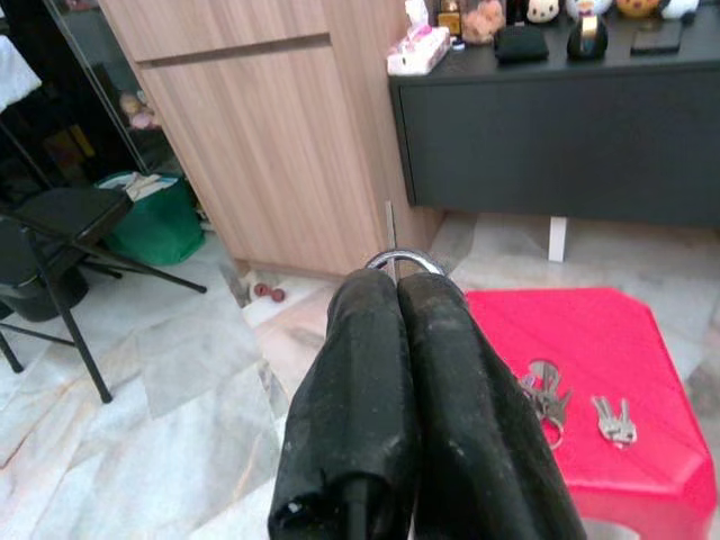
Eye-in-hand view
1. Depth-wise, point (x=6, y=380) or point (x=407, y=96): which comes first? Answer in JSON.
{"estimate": "point (x=407, y=96)"}
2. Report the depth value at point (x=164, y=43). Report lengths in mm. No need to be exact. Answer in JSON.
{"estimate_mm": 973}
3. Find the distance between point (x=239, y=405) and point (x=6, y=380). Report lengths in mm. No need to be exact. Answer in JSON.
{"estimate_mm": 825}
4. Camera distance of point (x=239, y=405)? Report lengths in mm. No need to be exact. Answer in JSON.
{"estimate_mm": 1096}
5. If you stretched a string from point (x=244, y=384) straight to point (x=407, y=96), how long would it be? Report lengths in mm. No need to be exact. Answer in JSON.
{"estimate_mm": 799}
